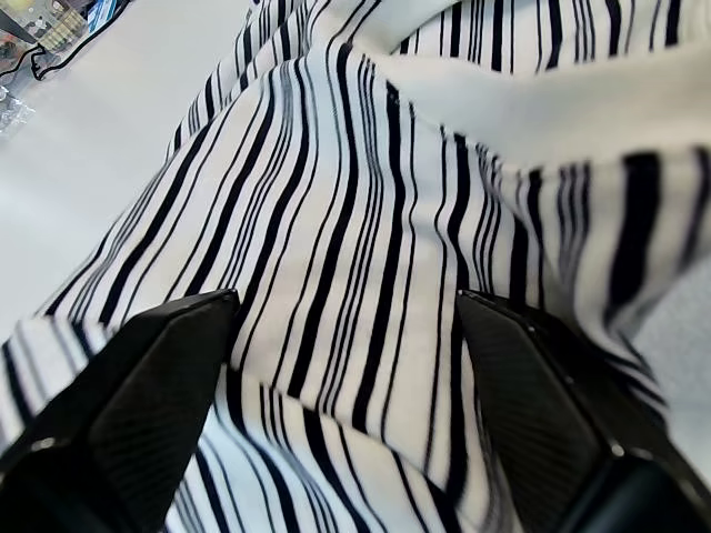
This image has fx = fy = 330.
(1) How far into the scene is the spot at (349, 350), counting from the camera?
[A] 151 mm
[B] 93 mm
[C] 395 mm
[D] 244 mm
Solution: B
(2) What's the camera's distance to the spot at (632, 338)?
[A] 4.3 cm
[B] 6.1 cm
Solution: B
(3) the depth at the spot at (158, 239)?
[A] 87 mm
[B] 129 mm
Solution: B
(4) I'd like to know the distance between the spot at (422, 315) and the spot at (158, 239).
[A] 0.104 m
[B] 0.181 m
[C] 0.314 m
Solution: A
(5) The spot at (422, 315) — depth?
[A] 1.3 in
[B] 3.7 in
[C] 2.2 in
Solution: B
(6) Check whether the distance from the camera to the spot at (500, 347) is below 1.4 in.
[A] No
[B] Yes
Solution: A
